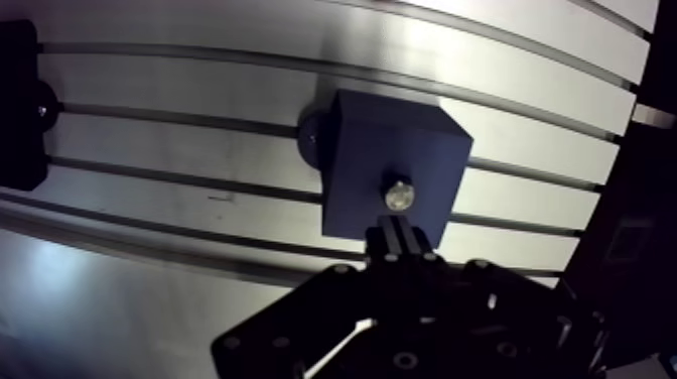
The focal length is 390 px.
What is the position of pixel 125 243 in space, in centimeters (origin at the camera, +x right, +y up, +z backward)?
(-18.2, -4.6, -32.1)

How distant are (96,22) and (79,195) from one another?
15.3cm

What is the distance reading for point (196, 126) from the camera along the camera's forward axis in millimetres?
271

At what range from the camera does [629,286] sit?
164.2cm

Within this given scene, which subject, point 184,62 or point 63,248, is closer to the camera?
point 184,62

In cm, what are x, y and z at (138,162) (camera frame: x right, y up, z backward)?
(-14.7, 2.4, -28.3)

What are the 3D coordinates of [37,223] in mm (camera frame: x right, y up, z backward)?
(-288, -30, -311)

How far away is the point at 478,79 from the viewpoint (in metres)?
0.254

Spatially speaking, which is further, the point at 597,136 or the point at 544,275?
the point at 544,275

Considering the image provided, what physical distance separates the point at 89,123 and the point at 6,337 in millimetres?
395

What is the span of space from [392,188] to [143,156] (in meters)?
0.195

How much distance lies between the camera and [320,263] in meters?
0.328

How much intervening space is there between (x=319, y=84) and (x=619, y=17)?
26.1 centimetres

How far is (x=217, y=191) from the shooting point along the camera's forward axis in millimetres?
295

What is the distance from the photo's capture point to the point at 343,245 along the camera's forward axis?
319 mm

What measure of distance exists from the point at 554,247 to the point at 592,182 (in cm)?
7.3

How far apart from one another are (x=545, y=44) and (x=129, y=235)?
1.247ft

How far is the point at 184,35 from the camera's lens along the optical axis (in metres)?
0.239

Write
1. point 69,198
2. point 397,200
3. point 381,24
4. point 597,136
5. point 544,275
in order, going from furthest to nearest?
point 544,275 > point 69,198 > point 597,136 > point 381,24 > point 397,200

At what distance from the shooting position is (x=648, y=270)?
159.7cm

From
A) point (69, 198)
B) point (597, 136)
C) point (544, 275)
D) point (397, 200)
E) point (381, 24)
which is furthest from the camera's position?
point (544, 275)

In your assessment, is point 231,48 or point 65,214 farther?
point 65,214

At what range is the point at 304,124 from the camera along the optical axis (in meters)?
0.263
